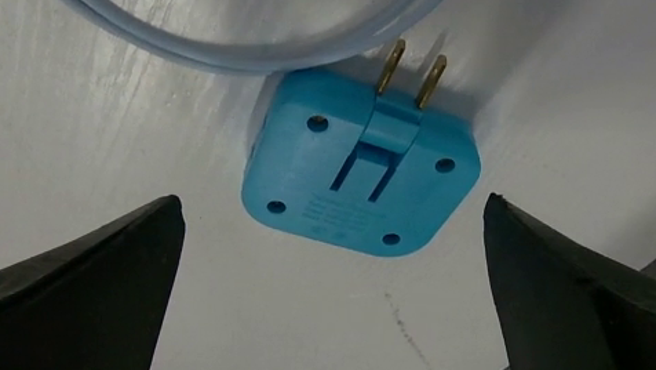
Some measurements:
1. distance gripper fingertips→the blue plug? (in centimetres)
The Euclidean distance from the gripper fingertips to the blue plug is 1.6 cm.
2. Left or right of the claw is the small yellow prong at (429, 84)?
To bring the tool in line with the small yellow prong at (429, 84), nudge it right.
3. Given the gripper's current pointing direction, how far ahead of the fingertips is the small yellow prong at (429, 84)? (in centimetres)
Moving straight along its axis, the tool tip reaches the level of the small yellow prong at (429, 84) after 3.3 cm.
